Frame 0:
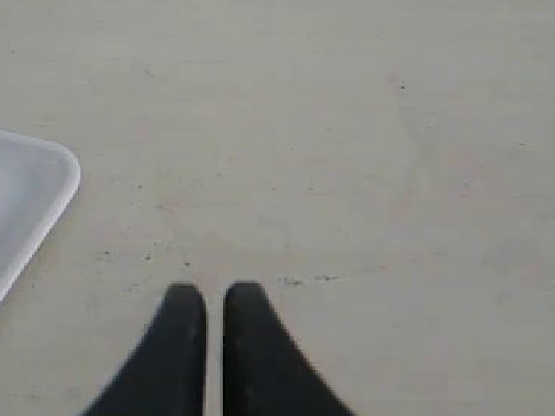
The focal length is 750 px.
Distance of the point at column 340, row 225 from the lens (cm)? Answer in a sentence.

The point at column 340, row 225 appears at a camera distance of 39.1 centimeters.

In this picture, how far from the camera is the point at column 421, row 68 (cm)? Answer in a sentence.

The point at column 421, row 68 lies at roughly 51.5 centimeters from the camera.

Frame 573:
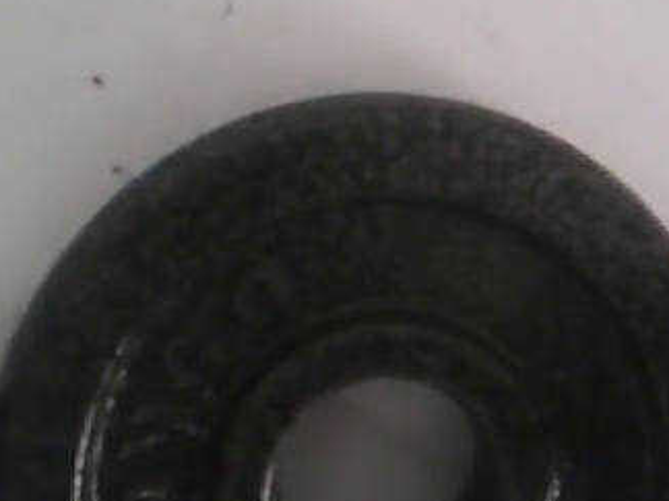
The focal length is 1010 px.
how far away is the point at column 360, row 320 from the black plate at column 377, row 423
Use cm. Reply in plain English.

Straight-line distance, the black plate at column 377, row 423 to the point at column 360, row 320: 2.4 centimeters.

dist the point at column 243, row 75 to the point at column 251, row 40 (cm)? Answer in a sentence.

The distance from the point at column 243, row 75 to the point at column 251, row 40 is 0.5 centimeters.

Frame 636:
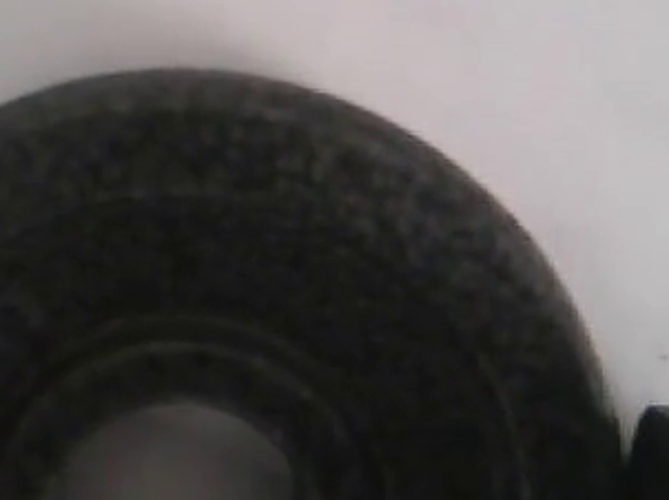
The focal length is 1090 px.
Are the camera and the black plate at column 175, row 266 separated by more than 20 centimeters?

No.

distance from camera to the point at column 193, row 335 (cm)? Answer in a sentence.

From the viewpoint of this photo, the point at column 193, row 335 is 10.3 centimeters away.

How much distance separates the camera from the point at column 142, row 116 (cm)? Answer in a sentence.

The distance between the lens and the point at column 142, row 116 is 9.7 centimeters.

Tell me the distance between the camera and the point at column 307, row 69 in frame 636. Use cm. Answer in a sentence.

The camera sees the point at column 307, row 69 in frame 636 at a depth of 10.8 centimeters.

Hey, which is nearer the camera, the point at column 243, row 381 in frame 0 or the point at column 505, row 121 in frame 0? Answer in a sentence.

Depth-wise, of the point at column 243, row 381 in frame 0 and the point at column 505, row 121 in frame 0, the nearer is the point at column 243, row 381 in frame 0.

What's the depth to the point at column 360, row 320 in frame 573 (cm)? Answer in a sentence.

The point at column 360, row 320 in frame 573 sits 11.8 centimeters from the camera.

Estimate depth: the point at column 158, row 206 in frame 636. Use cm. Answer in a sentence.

From where the picture was taken, the point at column 158, row 206 in frame 636 is about 9.9 centimeters away.

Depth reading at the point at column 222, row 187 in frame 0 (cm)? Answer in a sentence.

The point at column 222, row 187 in frame 0 sits 40.7 centimeters from the camera.

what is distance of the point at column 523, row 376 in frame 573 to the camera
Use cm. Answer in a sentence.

The point at column 523, row 376 in frame 573 has a depth from the camera of 12.1 centimeters.

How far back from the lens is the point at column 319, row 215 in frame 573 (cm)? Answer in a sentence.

In camera coordinates, the point at column 319, row 215 in frame 573 has a depth of 11.6 centimeters.

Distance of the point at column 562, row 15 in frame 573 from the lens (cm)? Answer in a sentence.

From the look of it, the point at column 562, row 15 in frame 573 is 13.5 centimeters from the camera.

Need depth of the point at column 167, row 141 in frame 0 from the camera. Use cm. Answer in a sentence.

Measured from the camera, the point at column 167, row 141 in frame 0 is 43.4 centimeters away.

